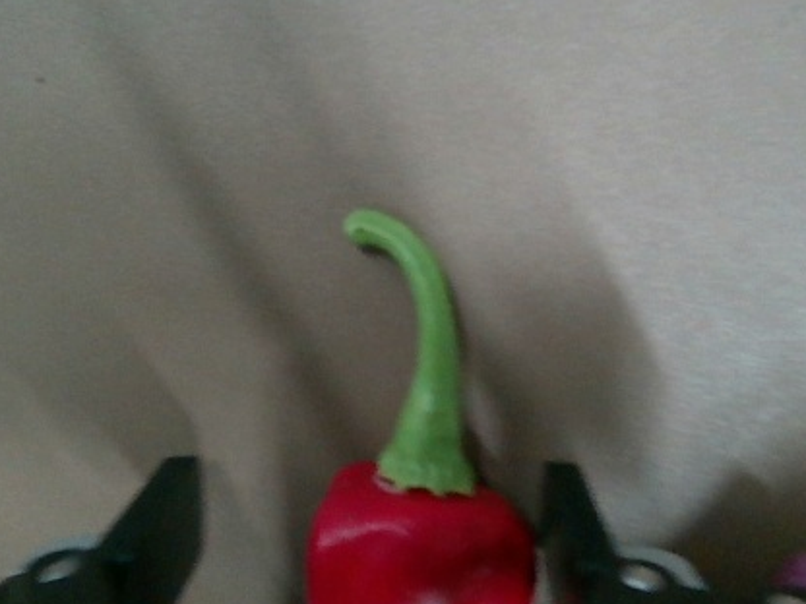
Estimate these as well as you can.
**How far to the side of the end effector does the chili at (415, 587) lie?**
right by 10 millimetres

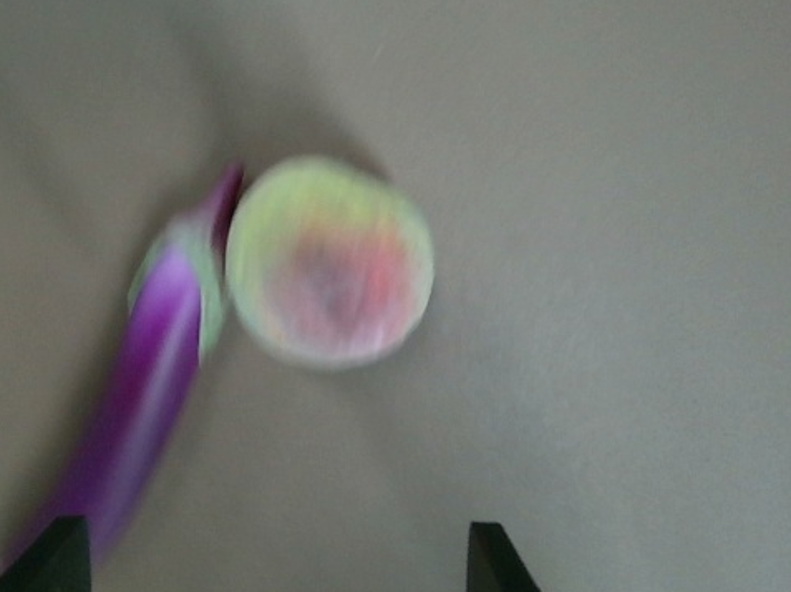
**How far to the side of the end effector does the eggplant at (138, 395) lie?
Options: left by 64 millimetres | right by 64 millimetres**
left by 64 millimetres

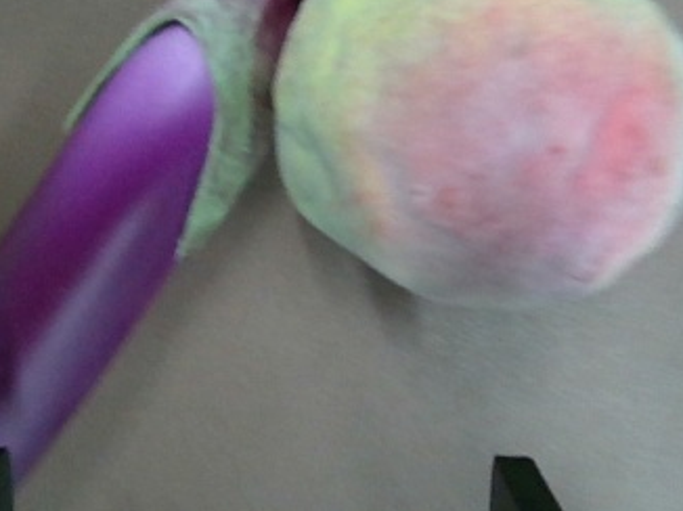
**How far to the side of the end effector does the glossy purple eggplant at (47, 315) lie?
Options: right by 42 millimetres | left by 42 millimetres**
left by 42 millimetres

